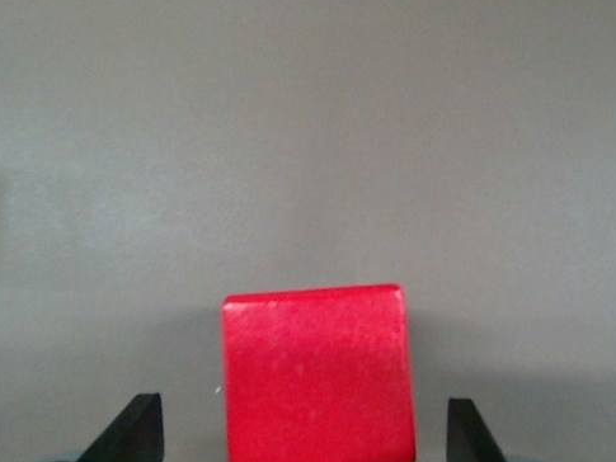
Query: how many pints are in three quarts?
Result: six pints
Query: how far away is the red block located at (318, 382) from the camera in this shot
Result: about 13.2 centimeters
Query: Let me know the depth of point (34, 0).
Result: about 25.0 centimeters
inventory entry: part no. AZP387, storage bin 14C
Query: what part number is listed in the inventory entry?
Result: AZP387
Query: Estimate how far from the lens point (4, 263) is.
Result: about 23.3 centimeters
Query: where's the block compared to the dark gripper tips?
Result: the block is between the two dark tips at the bottom of the photo.
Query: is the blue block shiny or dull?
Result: the block is red, not blue, and it's a bit shiny
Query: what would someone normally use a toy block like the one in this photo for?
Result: it's normally used for stacking and building things in play.
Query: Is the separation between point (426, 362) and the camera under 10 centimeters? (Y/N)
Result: N
